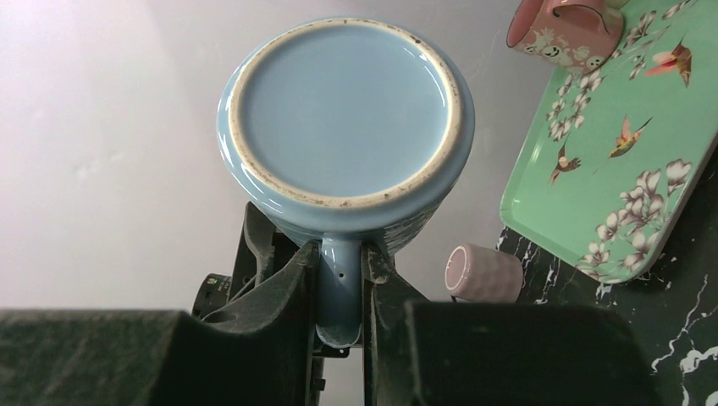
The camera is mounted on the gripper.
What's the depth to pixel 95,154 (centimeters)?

61.7 centimeters

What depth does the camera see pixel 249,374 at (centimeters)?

5.8 centimeters

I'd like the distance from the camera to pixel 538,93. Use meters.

0.630 meters

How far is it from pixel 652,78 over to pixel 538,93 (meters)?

0.237 meters

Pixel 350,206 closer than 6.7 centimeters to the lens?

Nope

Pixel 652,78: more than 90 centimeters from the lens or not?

Nope

